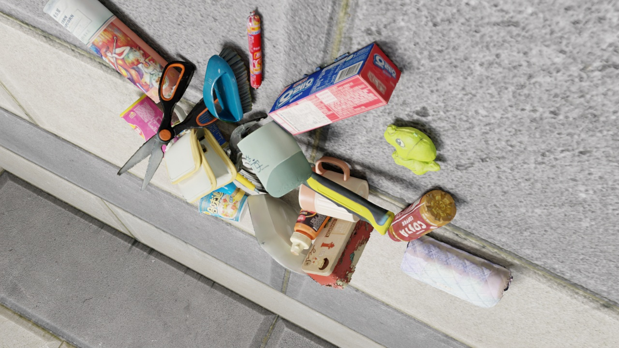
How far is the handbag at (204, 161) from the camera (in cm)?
83.5
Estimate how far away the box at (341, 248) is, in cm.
88.5
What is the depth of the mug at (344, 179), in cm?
80.7
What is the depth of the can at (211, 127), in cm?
88.2
